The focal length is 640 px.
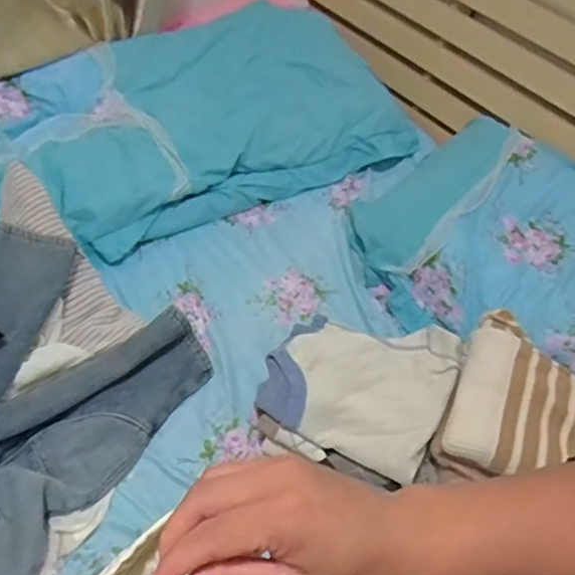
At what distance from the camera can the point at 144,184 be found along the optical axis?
1.156 meters

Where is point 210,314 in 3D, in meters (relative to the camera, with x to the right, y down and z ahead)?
(-0.131, 0.046, 1.092)

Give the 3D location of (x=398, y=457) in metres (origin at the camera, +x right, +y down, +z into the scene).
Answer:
(0.146, 0.224, 0.836)

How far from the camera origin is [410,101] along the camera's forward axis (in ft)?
4.626

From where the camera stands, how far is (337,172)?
1.279 meters

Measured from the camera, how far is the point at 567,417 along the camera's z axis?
80.8cm

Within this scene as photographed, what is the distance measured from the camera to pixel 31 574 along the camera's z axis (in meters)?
0.787

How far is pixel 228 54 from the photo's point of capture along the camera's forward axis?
4.393ft

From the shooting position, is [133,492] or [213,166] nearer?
[133,492]

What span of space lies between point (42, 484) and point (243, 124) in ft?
2.451

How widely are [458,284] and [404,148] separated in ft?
1.272

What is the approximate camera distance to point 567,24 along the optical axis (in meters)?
1.152

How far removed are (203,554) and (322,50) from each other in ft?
4.148

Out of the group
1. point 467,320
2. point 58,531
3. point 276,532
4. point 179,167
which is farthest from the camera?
point 179,167

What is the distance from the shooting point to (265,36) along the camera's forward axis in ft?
4.541

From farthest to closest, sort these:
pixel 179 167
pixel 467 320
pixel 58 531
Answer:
pixel 179 167, pixel 467 320, pixel 58 531

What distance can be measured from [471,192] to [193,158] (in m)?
0.512

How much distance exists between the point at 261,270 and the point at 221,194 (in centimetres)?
17.6

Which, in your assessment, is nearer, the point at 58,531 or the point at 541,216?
the point at 58,531

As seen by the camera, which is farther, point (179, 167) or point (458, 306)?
point (179, 167)

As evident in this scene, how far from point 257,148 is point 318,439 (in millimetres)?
609

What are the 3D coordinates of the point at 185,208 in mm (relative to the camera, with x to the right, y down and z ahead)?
(-189, -146, 1198)

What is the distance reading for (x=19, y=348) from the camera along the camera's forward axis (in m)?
0.901
